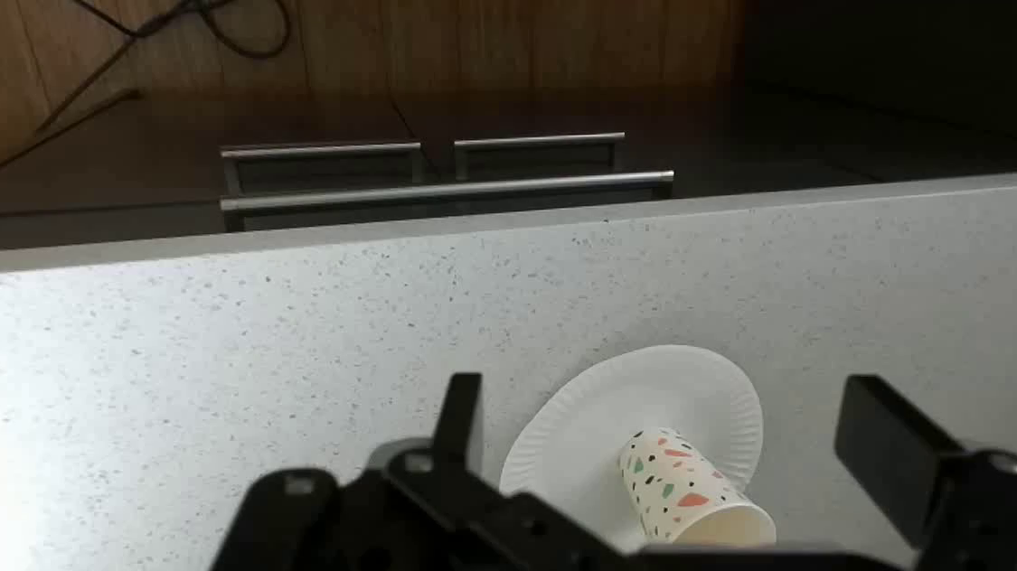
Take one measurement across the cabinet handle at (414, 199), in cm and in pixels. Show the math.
Real size ≈ 32.2 cm
Opposite edges: (223, 214), (674, 179)
Size in pixels = √((674 - 223)² + (214 - 179)²) = 452 px
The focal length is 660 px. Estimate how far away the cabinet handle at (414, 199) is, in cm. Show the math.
Distance = focal length · real size / size in pixels = 660 · 32.2 / 452 = 47.0 cm
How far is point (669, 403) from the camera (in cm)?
51.4
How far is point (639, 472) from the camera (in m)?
0.49
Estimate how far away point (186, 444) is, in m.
0.42
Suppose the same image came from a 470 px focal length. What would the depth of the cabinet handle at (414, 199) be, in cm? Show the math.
Distance = focal length · real size / size in pixels = 470 · 32.2 / 452 = 33.5 cm
